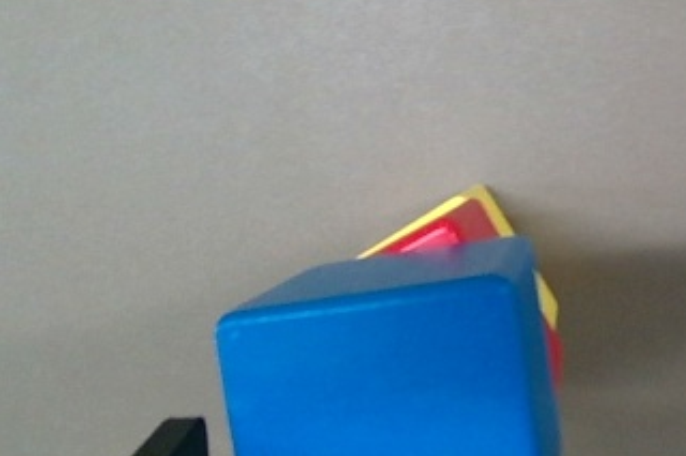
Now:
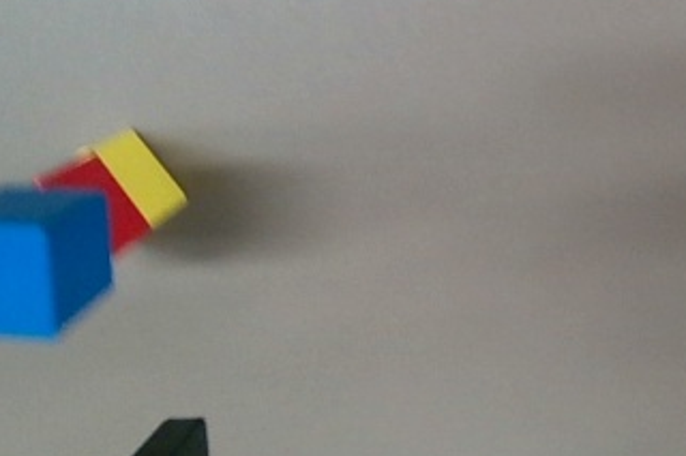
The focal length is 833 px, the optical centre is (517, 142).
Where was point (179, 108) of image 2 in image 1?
[567, 145]
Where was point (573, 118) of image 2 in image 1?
out of view
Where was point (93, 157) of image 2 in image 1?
[467, 200]
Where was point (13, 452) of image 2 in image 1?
out of view
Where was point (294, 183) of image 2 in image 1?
out of view
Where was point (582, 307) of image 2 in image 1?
out of view
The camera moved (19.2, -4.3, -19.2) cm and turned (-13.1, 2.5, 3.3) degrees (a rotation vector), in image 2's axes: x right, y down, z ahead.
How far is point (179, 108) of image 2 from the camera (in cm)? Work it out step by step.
Same point in image 1: (567, 145)
Lens distortion: small
With the camera's turn undone = (567, 145) rotated by (13.1, -2.5, -3.3) degrees = (526, -50)
Disparity in x = 526 − 179 = 347 px
Pixels from centre = 526 − 517 = 9 px
Depth = (focal length × move right − pixels from centre × move ahead) / disparity = (833 × 19.2 − 9 × (-19.2)) / 347 = (15993.6 − (-172.8)) / 347 = 16166.4 / 347 = 46.6 cm
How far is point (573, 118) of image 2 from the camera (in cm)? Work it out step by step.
Same point in image 1: out of view, so can't triangulate
Depth by eye ≈ 45.6 cm
